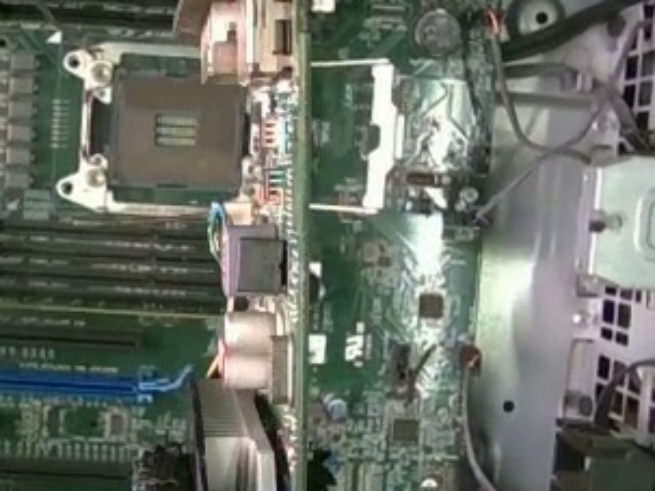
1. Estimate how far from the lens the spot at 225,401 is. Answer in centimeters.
about 14.3 cm
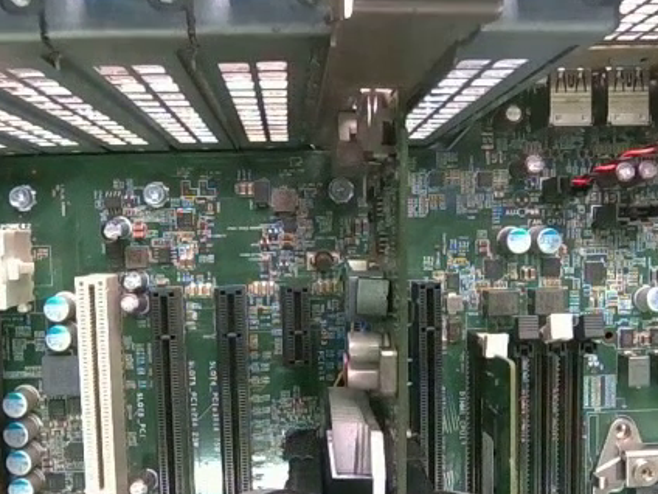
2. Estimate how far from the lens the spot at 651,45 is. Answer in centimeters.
about 16.7 cm
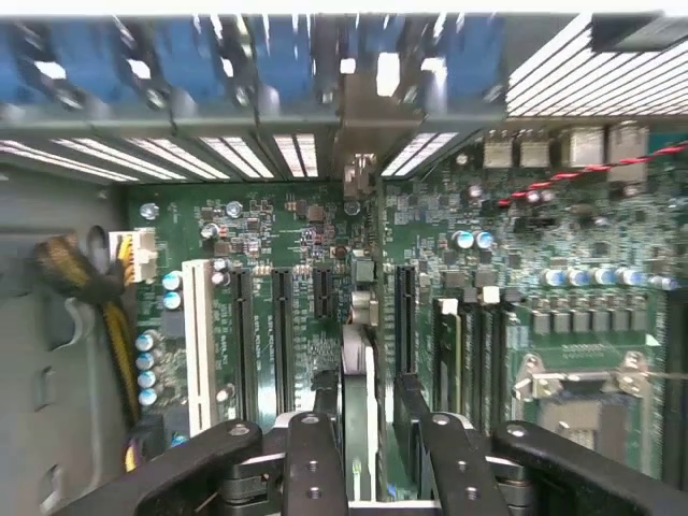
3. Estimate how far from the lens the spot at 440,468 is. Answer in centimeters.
about 8.3 cm
